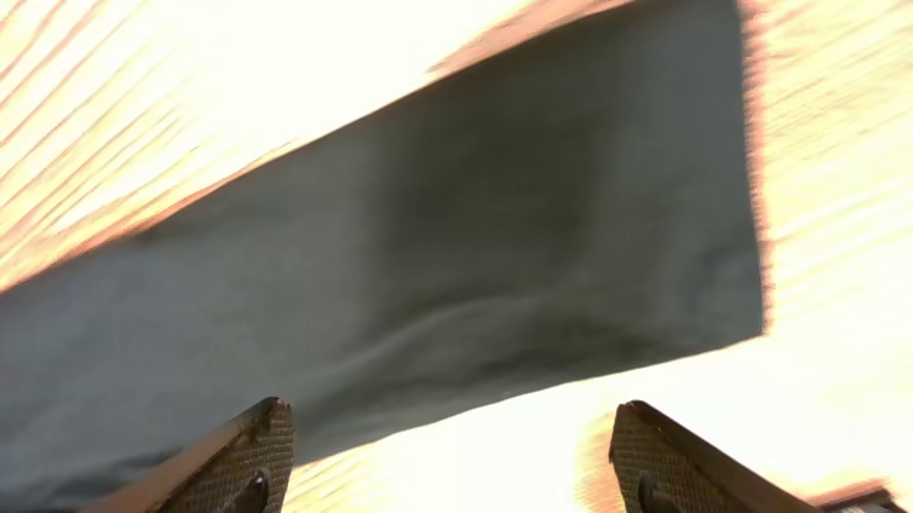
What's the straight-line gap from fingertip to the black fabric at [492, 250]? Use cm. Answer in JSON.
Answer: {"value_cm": 12.5}
